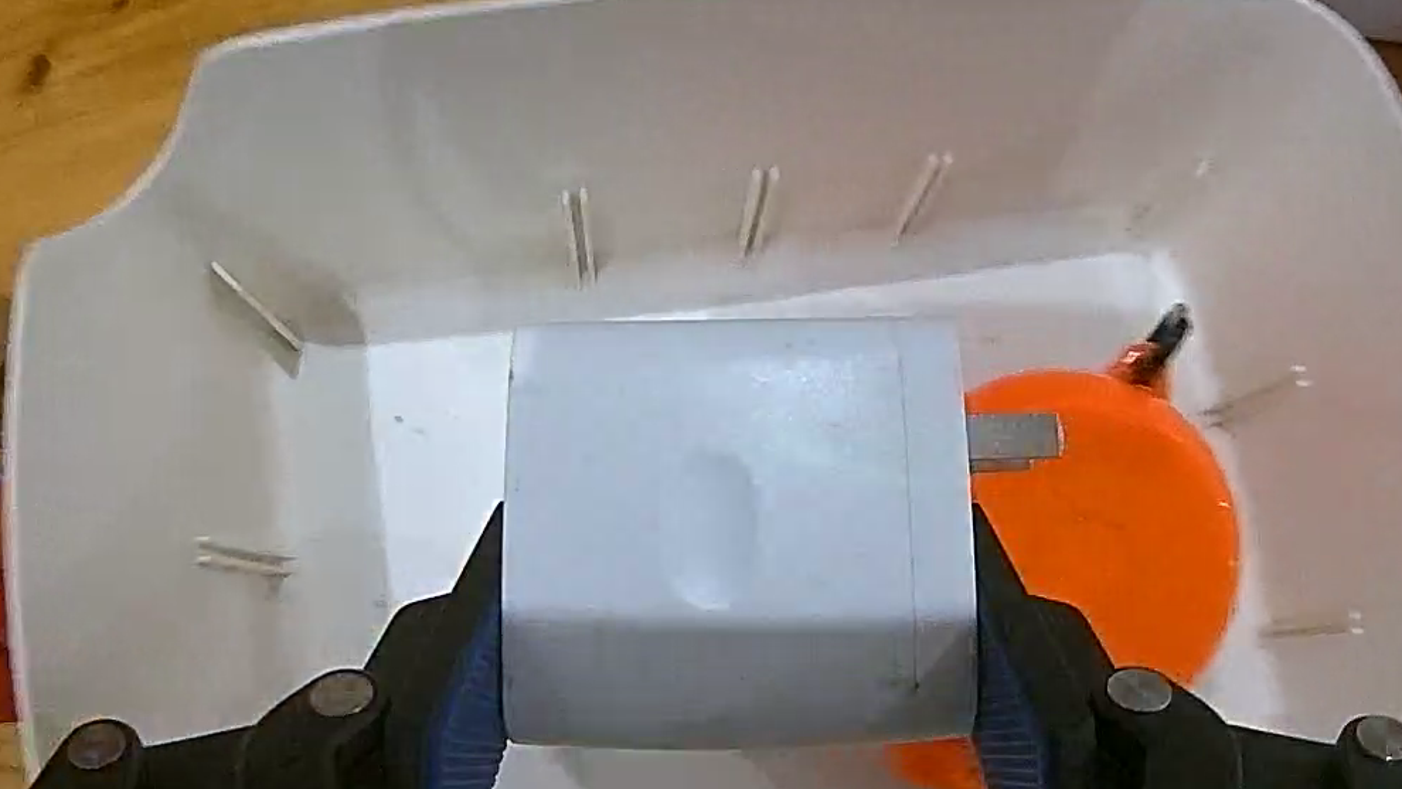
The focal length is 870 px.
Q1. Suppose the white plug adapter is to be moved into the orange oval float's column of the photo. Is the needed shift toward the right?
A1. Yes.

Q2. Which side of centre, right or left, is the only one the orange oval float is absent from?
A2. Left.

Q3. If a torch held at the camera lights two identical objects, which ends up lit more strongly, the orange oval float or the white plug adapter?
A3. The white plug adapter.

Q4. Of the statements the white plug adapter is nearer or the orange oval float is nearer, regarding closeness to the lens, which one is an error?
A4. The orange oval float is nearer.

